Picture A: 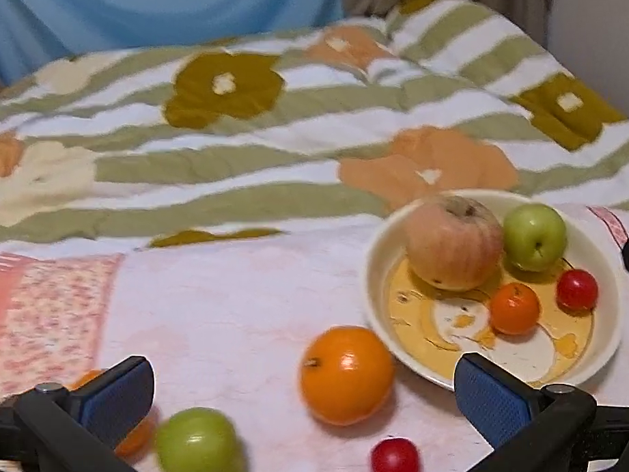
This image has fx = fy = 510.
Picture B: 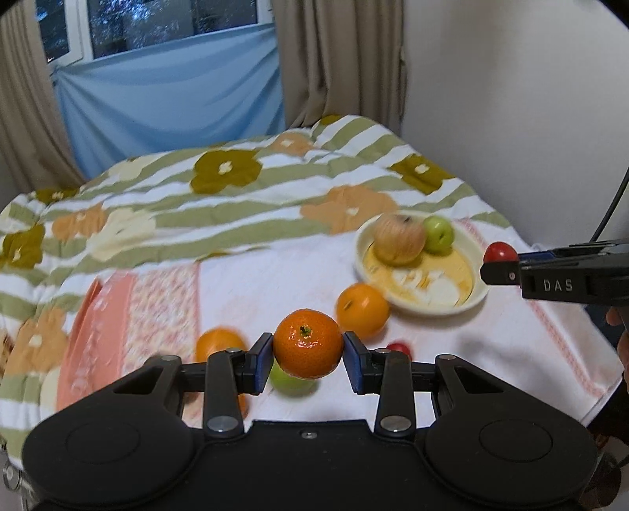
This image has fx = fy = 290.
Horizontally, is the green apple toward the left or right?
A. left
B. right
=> B
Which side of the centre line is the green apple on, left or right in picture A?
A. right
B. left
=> B
